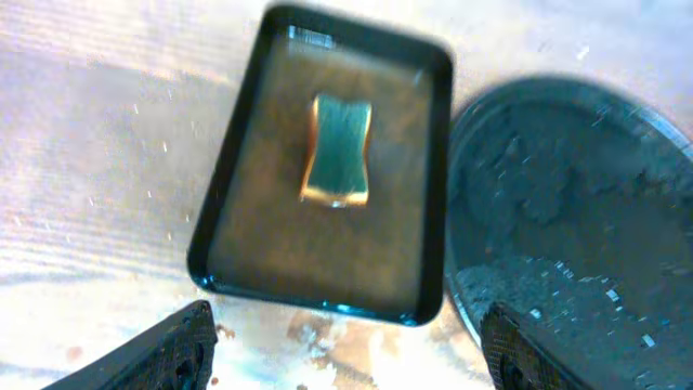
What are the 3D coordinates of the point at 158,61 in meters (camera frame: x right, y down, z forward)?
(-0.178, -0.125, 0.324)

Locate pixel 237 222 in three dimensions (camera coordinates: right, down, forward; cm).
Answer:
(-9.2, 2.2, 28.7)

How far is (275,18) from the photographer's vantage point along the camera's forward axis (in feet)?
1.115

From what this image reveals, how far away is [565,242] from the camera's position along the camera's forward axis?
1.127ft

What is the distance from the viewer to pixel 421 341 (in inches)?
11.35

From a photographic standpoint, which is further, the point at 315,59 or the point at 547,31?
the point at 547,31

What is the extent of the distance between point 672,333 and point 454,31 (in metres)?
0.382

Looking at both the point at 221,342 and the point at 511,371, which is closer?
the point at 511,371

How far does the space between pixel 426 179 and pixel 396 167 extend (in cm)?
3.0

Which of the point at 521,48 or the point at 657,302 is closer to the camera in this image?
the point at 657,302

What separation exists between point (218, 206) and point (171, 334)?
22.3 cm

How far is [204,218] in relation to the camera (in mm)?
268

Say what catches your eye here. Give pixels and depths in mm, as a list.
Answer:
- small rectangular tray (229, 206): 290 mm
- green sponge (338, 150): 296 mm

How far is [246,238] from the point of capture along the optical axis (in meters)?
0.284

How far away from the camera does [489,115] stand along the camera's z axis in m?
0.373

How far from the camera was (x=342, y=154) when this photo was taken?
295 mm

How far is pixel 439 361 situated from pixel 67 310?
281 millimetres

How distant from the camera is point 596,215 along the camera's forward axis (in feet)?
1.185
